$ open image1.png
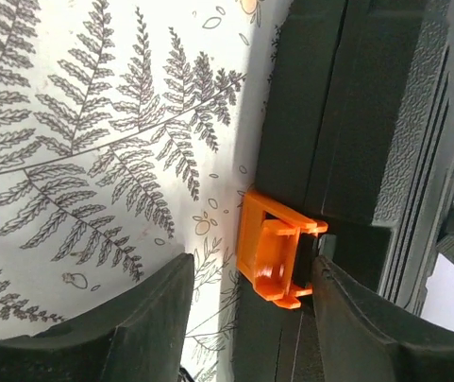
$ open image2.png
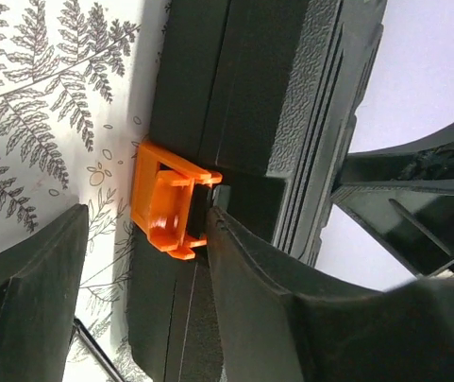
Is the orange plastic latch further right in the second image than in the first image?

no

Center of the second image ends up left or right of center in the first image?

right

